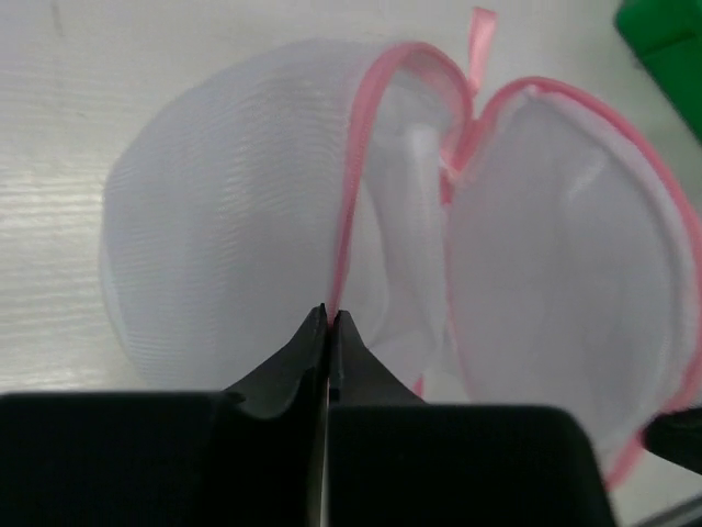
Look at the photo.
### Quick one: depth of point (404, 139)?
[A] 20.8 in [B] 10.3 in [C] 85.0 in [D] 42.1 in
[B] 10.3 in

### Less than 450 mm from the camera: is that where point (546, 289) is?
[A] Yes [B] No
[A] Yes

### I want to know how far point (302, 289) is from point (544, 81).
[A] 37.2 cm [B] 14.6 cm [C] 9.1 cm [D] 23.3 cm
[D] 23.3 cm

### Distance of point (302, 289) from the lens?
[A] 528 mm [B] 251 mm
[B] 251 mm

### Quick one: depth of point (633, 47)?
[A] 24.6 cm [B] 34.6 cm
[B] 34.6 cm

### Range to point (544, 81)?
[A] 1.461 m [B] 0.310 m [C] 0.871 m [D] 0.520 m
[B] 0.310 m

